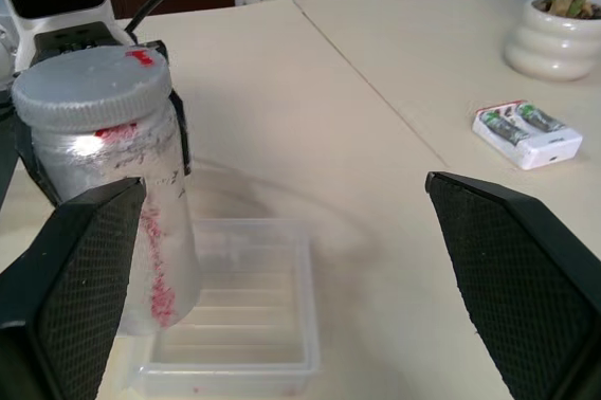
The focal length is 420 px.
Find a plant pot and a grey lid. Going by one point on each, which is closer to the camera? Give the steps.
Plant pot: at (550, 48), depth ≈ 52.2 cm
Grey lid: at (89, 90), depth ≈ 13.3 cm
Compare the depths: 13.3 < 52.2
Closer to the camera: grey lid
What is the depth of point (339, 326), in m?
0.27
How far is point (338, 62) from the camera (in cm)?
58.2
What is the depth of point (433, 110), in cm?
48.3
